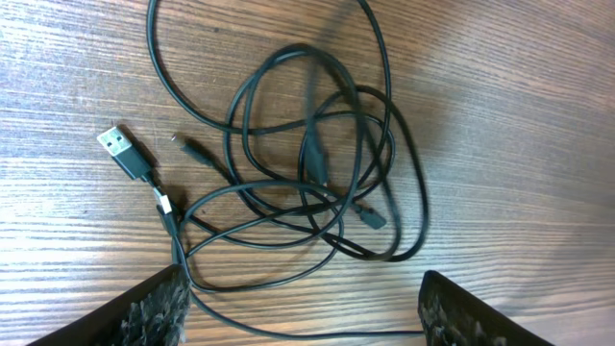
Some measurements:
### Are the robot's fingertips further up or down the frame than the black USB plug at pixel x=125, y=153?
down

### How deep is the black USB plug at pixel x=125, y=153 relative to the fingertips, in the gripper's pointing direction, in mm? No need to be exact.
87 mm

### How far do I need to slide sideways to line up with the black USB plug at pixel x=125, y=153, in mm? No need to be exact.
100 mm left

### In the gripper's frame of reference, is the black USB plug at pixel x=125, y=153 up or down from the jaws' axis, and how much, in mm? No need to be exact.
7 mm up

